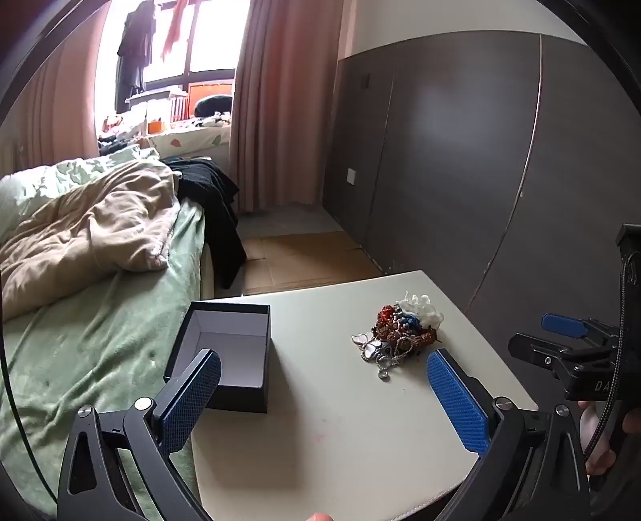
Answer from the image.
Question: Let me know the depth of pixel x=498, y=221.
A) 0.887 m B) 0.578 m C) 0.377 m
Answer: B) 0.578 m

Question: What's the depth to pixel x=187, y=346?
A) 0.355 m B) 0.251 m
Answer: B) 0.251 m

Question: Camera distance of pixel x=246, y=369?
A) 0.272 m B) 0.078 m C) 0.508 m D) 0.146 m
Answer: A) 0.272 m

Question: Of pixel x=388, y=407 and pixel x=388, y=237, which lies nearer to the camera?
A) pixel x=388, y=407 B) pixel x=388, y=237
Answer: A) pixel x=388, y=407

